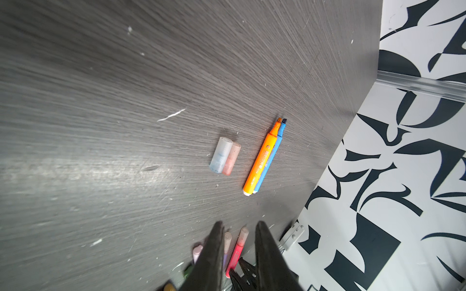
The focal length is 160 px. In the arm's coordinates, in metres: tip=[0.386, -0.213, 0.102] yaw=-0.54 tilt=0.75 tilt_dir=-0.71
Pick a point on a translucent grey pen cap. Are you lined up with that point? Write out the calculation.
Translucent grey pen cap: at (224, 146)
Going straight down, the gripper lands at: (171, 156)
Offset right in the picture ~ 0.052 m
Offset up in the picture ~ -0.006 m (measured parallel to the ground, though from here the point appears above the landing spot)
Picture right, in the arm's axes = (cos(yaw), sin(yaw)) = (cos(-0.54), sin(-0.54)) = (0.858, -0.514)
Picture up, in the arm's axes = (-sin(yaw), cos(yaw)) = (0.514, 0.858)
Move = offset right * picture right + offset up * picture up = 0.052 * (0.858, -0.514) + (-0.006) * (0.514, 0.858) = (0.042, -0.032) m
Goal = tip + move = (0.386, -0.213) + (0.042, -0.032) = (0.428, -0.245) m
Length of the move = sqrt(0.042**2 + (-0.032)**2) = 0.053 m
Lined up (within 0.02 m)? 0.053 >= 0.02, so no
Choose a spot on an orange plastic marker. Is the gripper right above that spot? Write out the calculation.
Orange plastic marker: at (270, 138)
Going straight down, the gripper lands at: (171, 156)
Offset right in the picture ~ 0.136 m
Offset up in the picture ~ -0.035 m (measured parallel to the ground, though from here the point appears above the landing spot)
Picture right, in the arm's axes = (cos(yaw), sin(yaw)) = (cos(-0.54), sin(-0.54)) = (0.858, -0.514)
Picture up, in the arm's axes = (-sin(yaw), cos(yaw)) = (0.514, 0.858)
Move = offset right * picture right + offset up * picture up = 0.136 * (0.858, -0.514) + (-0.035) * (0.514, 0.858) = (0.099, -0.100) m
Goal = tip + move = (0.386, -0.213) + (0.099, -0.100) = (0.485, -0.313) m
Length of the move = sqrt(0.099**2 + (-0.100)**2) = 0.141 m
Lined up (within 0.02 m)? 0.141 >= 0.02, so no
